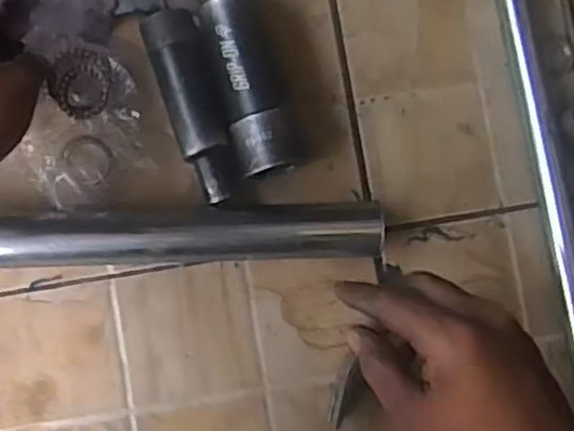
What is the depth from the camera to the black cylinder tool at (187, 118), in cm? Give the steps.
Edges: (163, 9), (228, 201)
True size across the line of sight ≈ 14.8 cm
Size in pixels = √((228 − 163)² + (201 − 9)²) = 203 px
Focal length ≈ 720 px
Distance = focal length × true size ÷ size in pixels = 720 × 14.8 ÷ 203 = 52.5 cm
